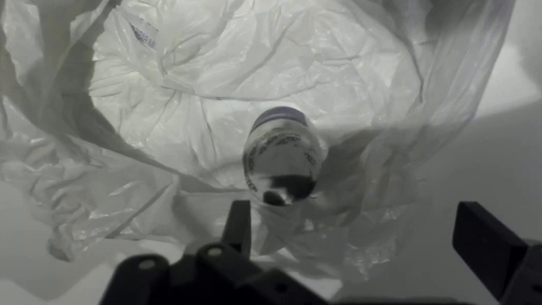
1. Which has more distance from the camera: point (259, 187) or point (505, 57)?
Point (505, 57).
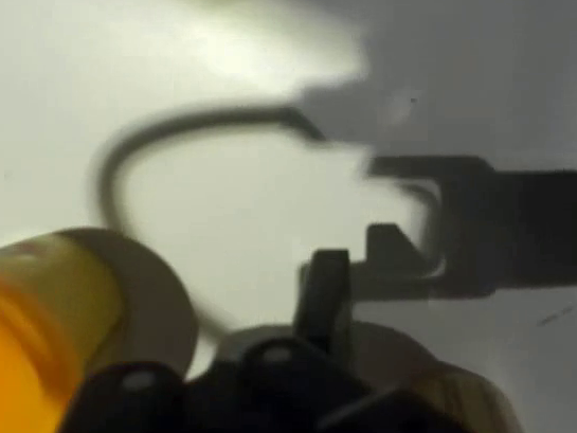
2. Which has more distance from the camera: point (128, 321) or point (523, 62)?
Point (128, 321).
